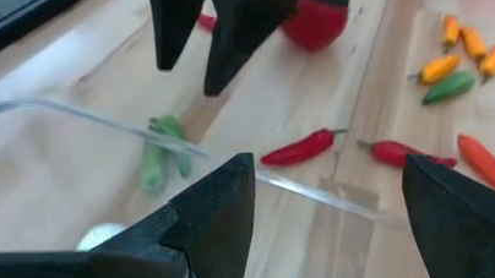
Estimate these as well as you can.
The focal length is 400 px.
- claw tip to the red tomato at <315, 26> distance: 24 cm
